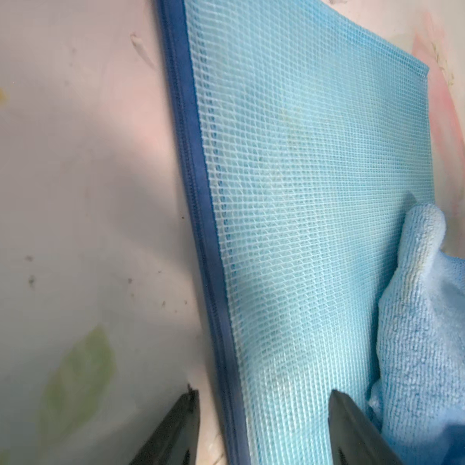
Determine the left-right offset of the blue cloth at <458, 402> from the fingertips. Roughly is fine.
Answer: 4 in to the right.
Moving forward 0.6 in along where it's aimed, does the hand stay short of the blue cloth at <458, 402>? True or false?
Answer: True.
